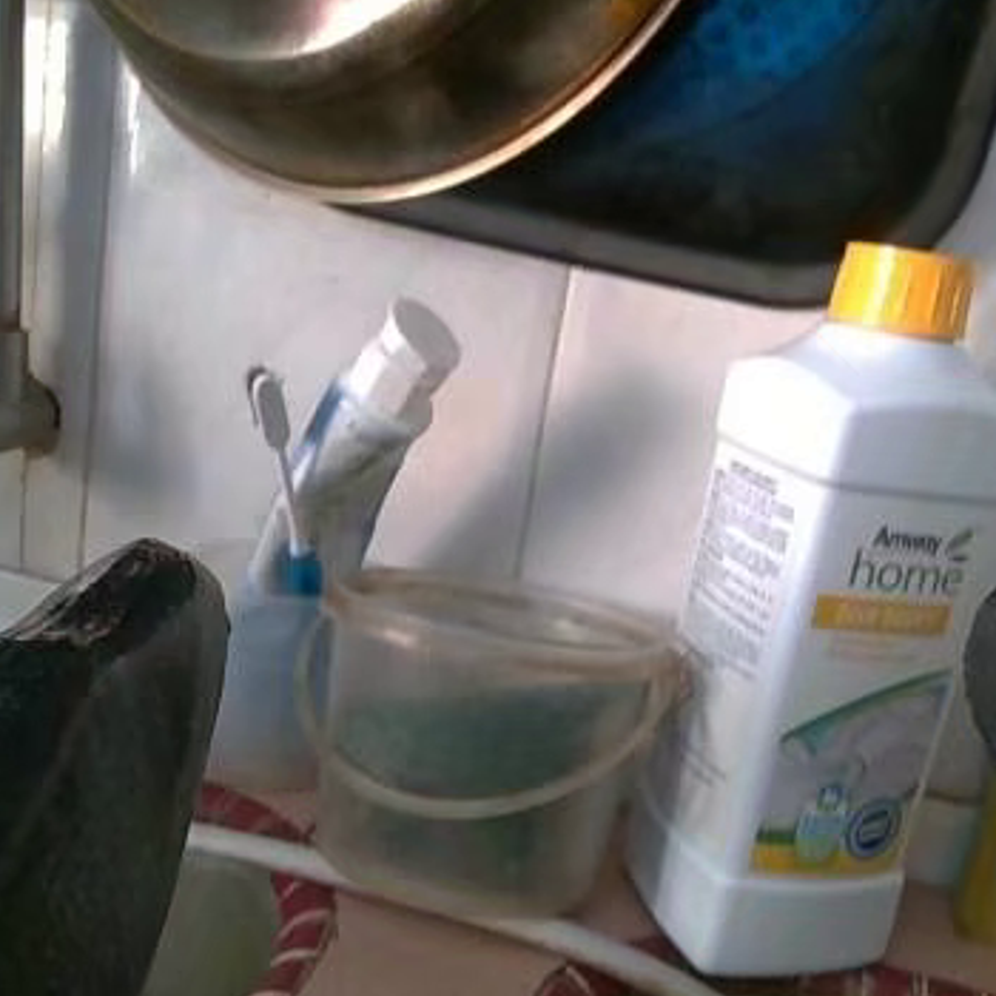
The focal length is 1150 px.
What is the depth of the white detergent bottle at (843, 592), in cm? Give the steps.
Physical size ≈ 22.7 cm
Opposite edges: (764, 976), (914, 254)
Size in the image = √((914 - 764)² + (976 - 254)²) = 737 px
Distance = focal length · physical size / size in the image = 1150 · 22.7 / 737 = 35.4 cm
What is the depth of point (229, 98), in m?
0.377
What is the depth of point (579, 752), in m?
0.349
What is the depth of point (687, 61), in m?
0.349
